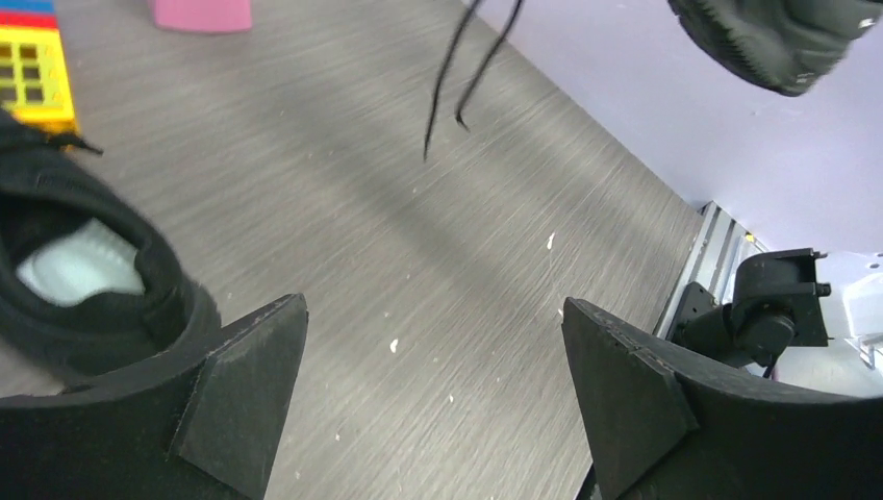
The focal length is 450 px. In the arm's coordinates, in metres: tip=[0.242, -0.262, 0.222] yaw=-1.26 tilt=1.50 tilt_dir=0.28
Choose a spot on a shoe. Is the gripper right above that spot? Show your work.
Shoe: pixel (780, 41)
Where the gripper would land: (319, 444)
Gap right in the image ≈ 0.133 m
Gap up in the image ≈ 0.118 m
Image right, in the arm's axes = (cos(yaw), sin(yaw)) = (cos(-1.26), sin(-1.26)) = (0.306, -0.952)
Image up, in the arm's axes = (-sin(yaw), cos(yaw)) = (0.952, 0.306)
Move = gap right · image right + gap up · image up = 0.133 · (0.306, -0.952) + 0.118 · (0.952, 0.306) = (0.153, -0.091) m
New position = tip + move = (0.242, -0.262) + (0.153, -0.091) = (0.395, -0.353) m
Distance to move = √(0.153² + (-0.091)²) = 0.178 m
Lined up (within 0.02 m)? 0.178 ≥ 0.02, so no
